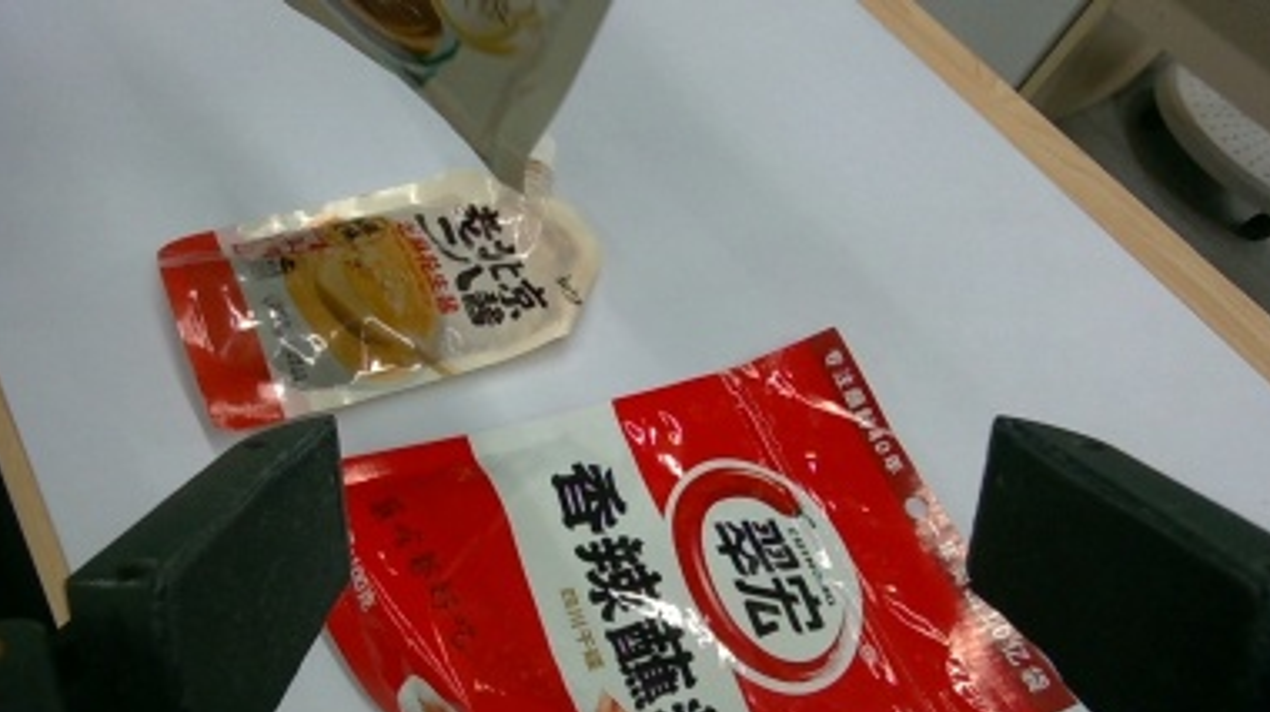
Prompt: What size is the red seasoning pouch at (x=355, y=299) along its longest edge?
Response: 157 millimeters

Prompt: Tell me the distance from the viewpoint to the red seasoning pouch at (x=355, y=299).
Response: 255 millimeters

